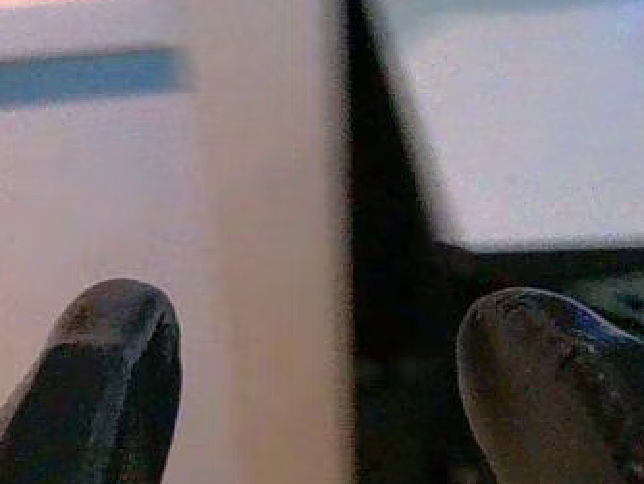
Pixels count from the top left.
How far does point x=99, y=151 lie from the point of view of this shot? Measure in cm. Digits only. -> 50.2
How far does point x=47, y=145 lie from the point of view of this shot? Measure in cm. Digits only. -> 49.9
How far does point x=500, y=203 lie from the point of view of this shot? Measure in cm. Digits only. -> 38.6
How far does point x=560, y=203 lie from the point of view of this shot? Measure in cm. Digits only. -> 38.4
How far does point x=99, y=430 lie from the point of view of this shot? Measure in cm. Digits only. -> 6.6
